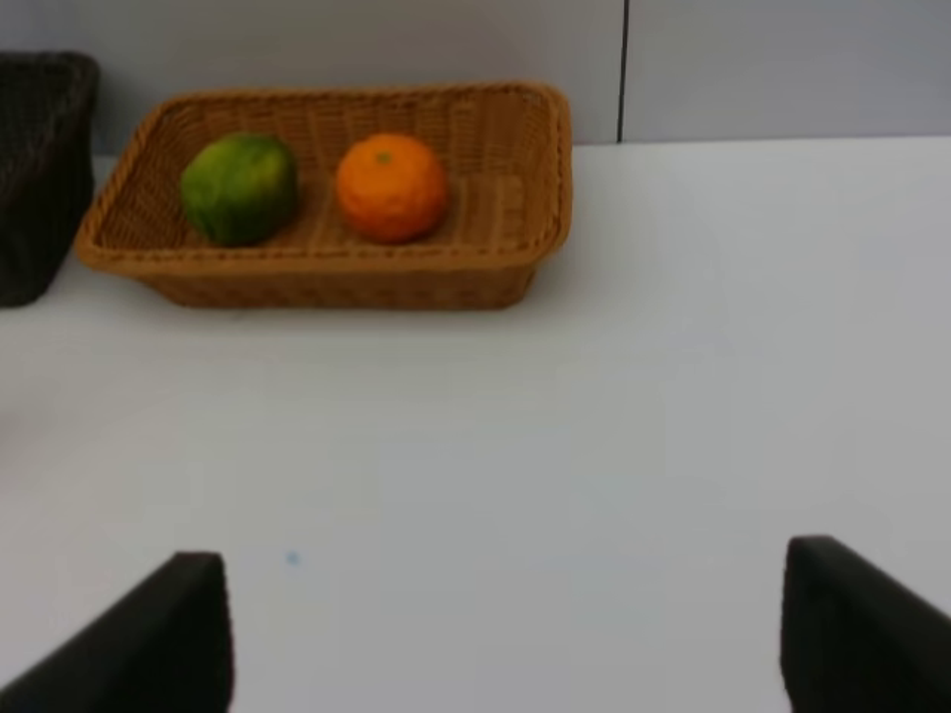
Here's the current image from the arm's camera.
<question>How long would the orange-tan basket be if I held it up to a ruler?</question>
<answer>293 mm</answer>
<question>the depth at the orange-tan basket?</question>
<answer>561 mm</answer>
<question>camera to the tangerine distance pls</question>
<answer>564 mm</answer>
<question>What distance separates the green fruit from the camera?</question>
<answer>567 mm</answer>
